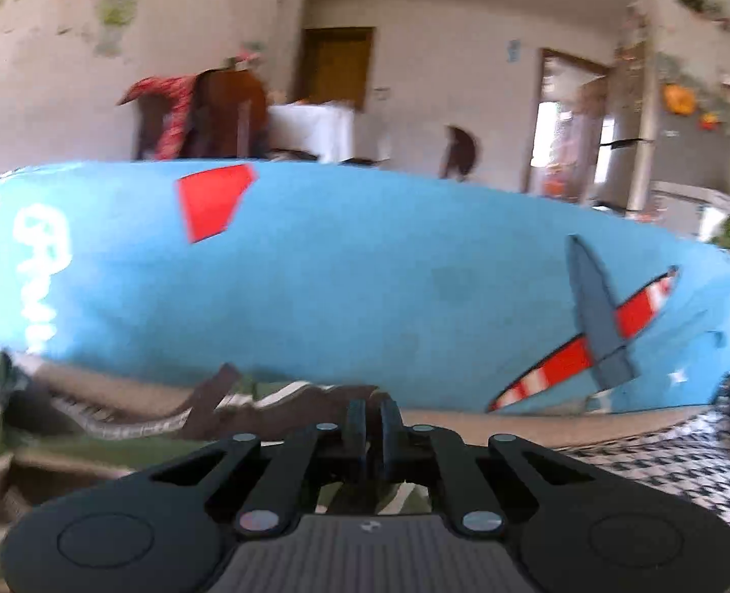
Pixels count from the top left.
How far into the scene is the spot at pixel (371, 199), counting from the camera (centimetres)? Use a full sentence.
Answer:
The spot at pixel (371, 199) sits 24.8 cm from the camera.
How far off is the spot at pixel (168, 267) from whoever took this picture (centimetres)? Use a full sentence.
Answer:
The spot at pixel (168, 267) sits 24.4 cm from the camera.
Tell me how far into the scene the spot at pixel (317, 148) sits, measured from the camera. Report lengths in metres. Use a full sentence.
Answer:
The estimated depth of the spot at pixel (317, 148) from the camera is 1.618 m.
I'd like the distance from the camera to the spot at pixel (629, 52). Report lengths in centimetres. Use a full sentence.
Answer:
From where the picture was taken, the spot at pixel (629, 52) is about 131.9 cm away.
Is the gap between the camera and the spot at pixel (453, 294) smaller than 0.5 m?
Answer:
Yes.
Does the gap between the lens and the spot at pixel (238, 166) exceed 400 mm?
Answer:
No.
